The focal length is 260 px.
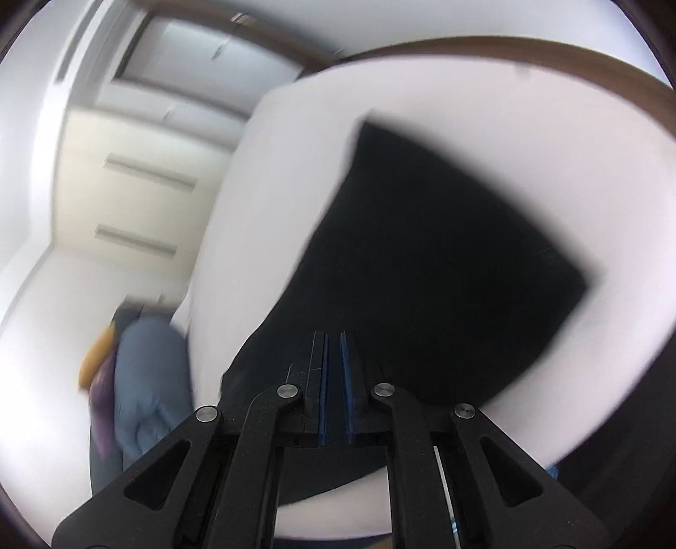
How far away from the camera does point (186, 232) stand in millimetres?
2155

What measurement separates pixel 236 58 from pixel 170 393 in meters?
3.009

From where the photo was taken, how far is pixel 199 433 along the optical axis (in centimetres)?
5.8

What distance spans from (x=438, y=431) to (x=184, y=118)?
274.6 centimetres

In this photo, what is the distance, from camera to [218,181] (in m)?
2.020

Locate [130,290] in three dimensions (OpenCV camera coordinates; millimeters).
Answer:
(-2161, 219, 2170)

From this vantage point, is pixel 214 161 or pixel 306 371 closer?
pixel 306 371

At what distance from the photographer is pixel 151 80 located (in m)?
1.681

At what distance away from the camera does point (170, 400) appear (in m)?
0.797

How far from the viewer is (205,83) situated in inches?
79.07

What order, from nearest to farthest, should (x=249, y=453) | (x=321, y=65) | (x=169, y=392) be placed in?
(x=249, y=453), (x=169, y=392), (x=321, y=65)

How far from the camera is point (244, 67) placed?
2.060 meters

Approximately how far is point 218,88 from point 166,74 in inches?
25.55

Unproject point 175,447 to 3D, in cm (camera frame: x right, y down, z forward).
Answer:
(-4.5, 5.0, 5.2)

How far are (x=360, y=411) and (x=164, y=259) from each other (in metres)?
2.734

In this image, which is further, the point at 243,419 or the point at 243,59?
the point at 243,59

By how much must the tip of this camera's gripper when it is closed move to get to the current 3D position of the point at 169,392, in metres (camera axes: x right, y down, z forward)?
(-0.668, 0.462, 0.700)

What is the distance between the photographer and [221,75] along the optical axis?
2.026 m

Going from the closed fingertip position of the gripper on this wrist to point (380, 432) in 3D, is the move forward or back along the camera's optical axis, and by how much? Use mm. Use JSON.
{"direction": "back", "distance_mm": 64}

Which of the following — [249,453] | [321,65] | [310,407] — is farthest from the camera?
[321,65]

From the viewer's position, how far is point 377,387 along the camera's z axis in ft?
0.268

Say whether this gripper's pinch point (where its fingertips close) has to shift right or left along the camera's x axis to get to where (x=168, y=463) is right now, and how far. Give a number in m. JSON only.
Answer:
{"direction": "left", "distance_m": 0.047}

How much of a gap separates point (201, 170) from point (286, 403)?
2.323m

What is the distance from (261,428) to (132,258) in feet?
9.242

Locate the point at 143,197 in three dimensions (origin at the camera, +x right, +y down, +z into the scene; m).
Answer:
(-1.674, -0.640, 1.795)

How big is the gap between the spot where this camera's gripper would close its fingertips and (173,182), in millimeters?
2346

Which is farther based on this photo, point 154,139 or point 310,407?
point 154,139
